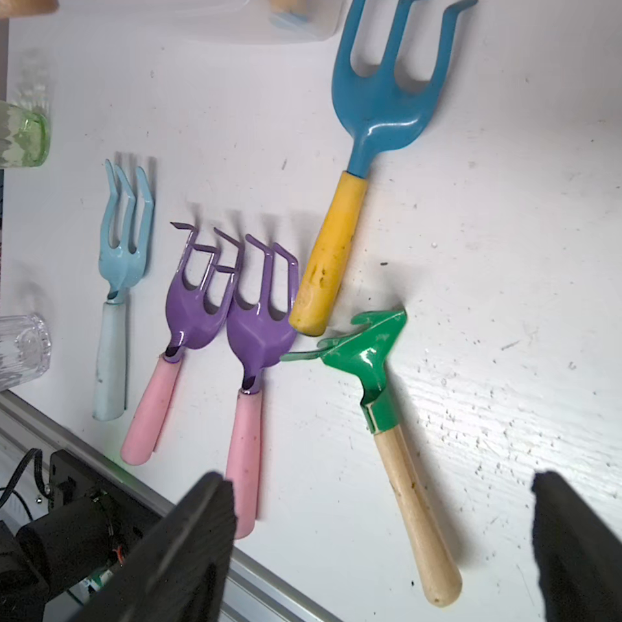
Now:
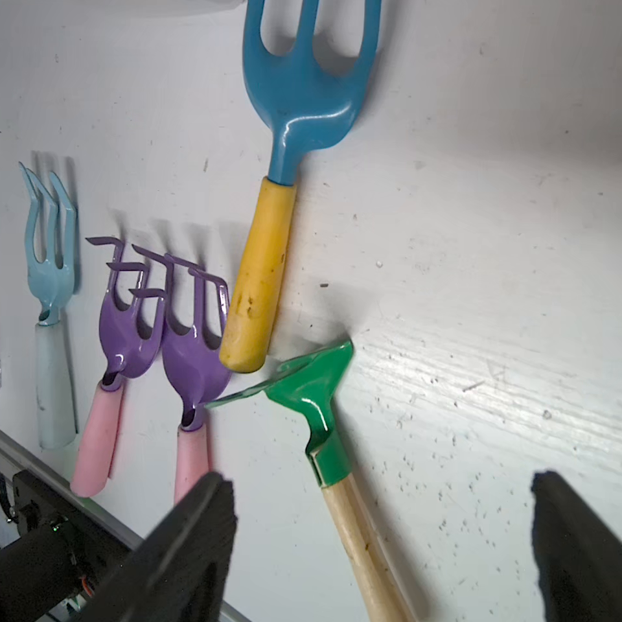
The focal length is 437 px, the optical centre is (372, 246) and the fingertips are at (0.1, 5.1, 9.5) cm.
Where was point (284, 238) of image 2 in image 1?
[355, 221]
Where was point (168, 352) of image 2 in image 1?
[232, 325]
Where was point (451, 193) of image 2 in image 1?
[498, 187]
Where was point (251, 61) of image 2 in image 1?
[339, 80]
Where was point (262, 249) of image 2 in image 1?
[337, 229]
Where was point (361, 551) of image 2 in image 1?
[408, 489]
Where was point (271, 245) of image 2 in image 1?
[344, 226]
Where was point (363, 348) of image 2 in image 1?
[415, 316]
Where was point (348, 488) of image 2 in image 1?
[397, 436]
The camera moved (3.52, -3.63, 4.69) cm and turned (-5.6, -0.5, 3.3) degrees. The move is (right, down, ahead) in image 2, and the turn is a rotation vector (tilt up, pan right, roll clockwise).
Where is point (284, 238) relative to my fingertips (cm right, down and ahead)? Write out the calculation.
Match in image 1: (355, 221)
Lens distortion: small
With the camera's turn undone = (355, 221) rotated by (5.6, 0.5, -3.3) degrees = (356, 179)
Shift in x = 356 - 284 = 72 px
Pixels from centre = 356 - 372 = -16 px
Depth = (focal length × move right - pixels from centre × move ahead) / shift = (437 × 3.52 - (-16) × 4.69) / 72 = (1538.24 - (-75.04)) / 72 = 1613.28 / 72 = 22.4 cm
Right of the camera = (x - centre x) × depth / focal length = (284 - 372) × 22.4 / 437 = -4.5 cm
Down from the camera = (y - centre y) × depth / focal length = (238 - 246) × 22.4 / 437 = -0.4 cm
Offset = (right, down, depth) - fingertips = (-4.5, -0.4, 22.4) - (0.1, 5.1, 9.5) = (-4.6, -5.5, 12.9) cm
If I closed now, would that point be between the fingertips? no
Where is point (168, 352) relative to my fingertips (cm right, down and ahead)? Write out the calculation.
Match in image 1: (232, 325)
Lens distortion: small
With the camera's turn undone = (232, 325) rotated by (5.6, 0.5, -3.3) degrees = (242, 289)
Shift in x = 242 - 168 = 74 px
Pixels from centre = 242 - 372 = -130 px
Depth = (focal length × move right - pixels from centre × move ahead) / shift = (437 × 3.52 - (-130) × 4.69) / 74 = (1538.24 - (-609.7)) / 74 = 2147.94 / 74 = 29.0 cm
Right of the camera ≈ -13.6 cm
Down from the camera ≈ 6.6 cm
Offset = (right, down, depth) - fingertips = (-13.6, 6.6, 29.0) - (0.1, 5.1, 9.5) = (-13.7, 1.5, 19.5) cm
If I closed now, would that point be between the fingertips? no
